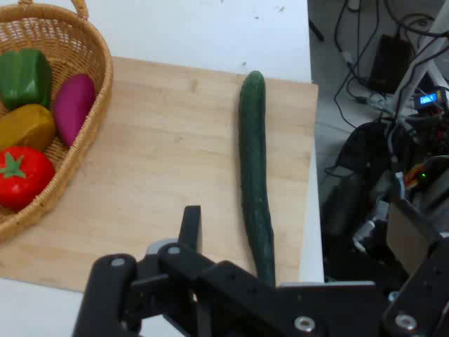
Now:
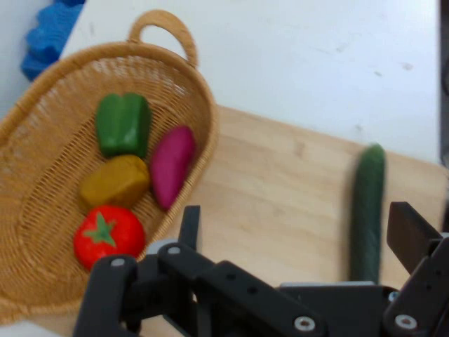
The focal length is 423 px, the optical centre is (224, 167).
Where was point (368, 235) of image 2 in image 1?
[252, 142]
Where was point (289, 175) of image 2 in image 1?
[186, 108]
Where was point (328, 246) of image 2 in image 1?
[224, 160]
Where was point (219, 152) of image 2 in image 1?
[121, 96]
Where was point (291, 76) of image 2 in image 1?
[181, 27]
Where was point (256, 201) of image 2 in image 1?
[158, 133]
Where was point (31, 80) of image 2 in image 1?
out of view
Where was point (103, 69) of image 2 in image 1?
[0, 34]
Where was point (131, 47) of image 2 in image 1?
[24, 9]
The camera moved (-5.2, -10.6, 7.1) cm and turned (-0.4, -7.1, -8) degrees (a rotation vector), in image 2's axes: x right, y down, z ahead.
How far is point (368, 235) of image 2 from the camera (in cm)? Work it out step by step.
Match in image 1: (252, 142)
Lens distortion: small
Without the rotation = (252, 142) rotated by (0.4, 7.1, 8) degrees = (309, 147)
Disparity in y = 147 - 235 = -88 px
Pixels from centre = 147 - 167 = -20 px
Depth = (focal length * move down - pixels from centre * move ahead) / disparity = (423 * (-10.6) - (-20) * 7.1) / (-88) = (-4483.8 - (-142)) / (-88) = -4341.8 / (-88) = 49.3 cm
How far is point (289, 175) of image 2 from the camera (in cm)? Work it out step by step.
Match in image 1: (186, 108)
Lens distortion: small
Without the rotation = (186, 108) rotated by (0.4, 7.1, 8) degrees = (247, 104)
Disparity in y = 104 - 175 = -71 px
Pixels from centre = 104 - 167 = -63 px
Depth = (focal length * move down - pixels from centre * move ahead) / disparity = (423 * (-10.6) - (-63) * 7.1) / (-71) = (-4483.8 - (-447.3)) / (-71) = -4036.5 / (-71) = 56.9 cm
